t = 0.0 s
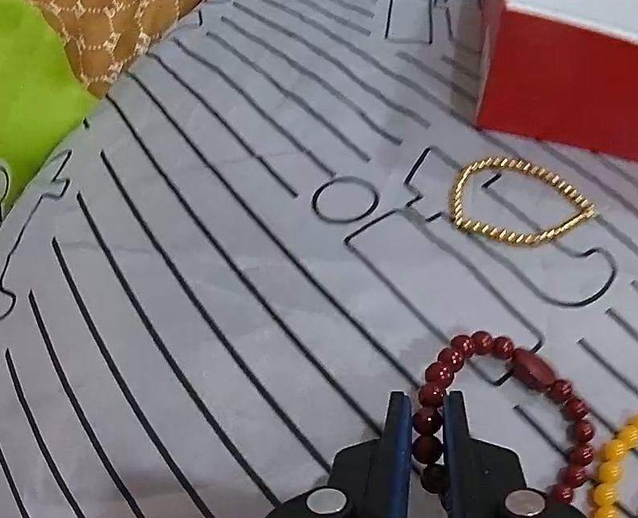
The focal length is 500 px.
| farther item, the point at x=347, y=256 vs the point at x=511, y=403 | the point at x=347, y=256 |
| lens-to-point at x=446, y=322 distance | 0.16 m |
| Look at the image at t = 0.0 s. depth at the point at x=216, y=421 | 0.15 m |
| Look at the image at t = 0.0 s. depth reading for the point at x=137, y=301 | 0.17 m |
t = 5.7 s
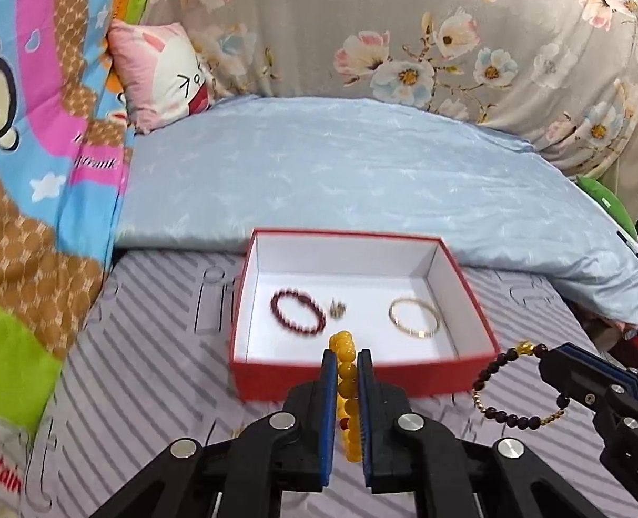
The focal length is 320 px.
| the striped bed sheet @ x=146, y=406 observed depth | 0.24 m |
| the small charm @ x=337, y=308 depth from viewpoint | 0.35 m |
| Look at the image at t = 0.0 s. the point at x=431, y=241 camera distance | 0.18 m |
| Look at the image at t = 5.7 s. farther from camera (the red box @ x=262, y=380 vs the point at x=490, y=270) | the point at x=490, y=270 |
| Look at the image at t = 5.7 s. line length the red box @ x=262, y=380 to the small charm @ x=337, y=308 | 0.14 m |
